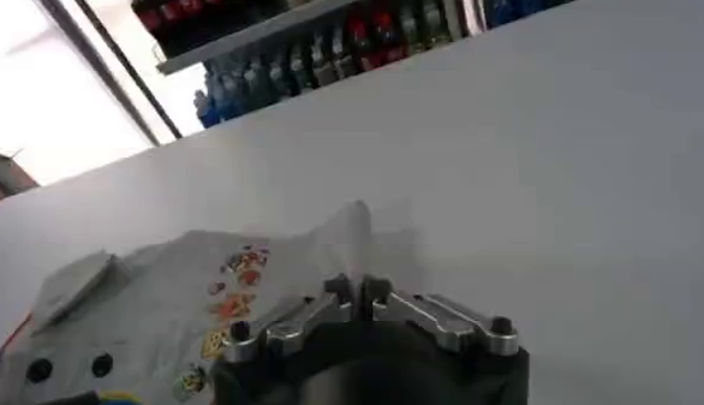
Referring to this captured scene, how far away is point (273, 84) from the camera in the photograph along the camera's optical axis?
1.301 m

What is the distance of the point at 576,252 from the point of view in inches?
8.43

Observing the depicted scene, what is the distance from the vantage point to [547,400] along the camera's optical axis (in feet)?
0.553

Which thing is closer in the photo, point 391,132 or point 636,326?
point 636,326

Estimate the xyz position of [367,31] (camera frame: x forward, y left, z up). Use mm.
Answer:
(1184, -44, 508)

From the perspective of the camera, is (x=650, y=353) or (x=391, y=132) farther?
(x=391, y=132)

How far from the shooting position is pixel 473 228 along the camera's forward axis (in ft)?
0.821

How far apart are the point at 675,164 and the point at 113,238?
0.471 m

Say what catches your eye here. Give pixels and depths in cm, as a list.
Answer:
- T-shirt (188,313): 27.2 cm

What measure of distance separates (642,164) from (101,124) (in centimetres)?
252.0

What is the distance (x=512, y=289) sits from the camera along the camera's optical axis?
21.2 centimetres

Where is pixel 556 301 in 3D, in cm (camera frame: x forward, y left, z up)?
(19.9, -10.2, -4.9)

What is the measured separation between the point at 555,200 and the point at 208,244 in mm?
257

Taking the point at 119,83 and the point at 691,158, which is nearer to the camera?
the point at 691,158

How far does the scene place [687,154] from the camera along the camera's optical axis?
234 mm

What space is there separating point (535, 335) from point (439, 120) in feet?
0.686

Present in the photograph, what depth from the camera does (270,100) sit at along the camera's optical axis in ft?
4.259

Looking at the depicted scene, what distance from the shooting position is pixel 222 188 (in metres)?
0.398
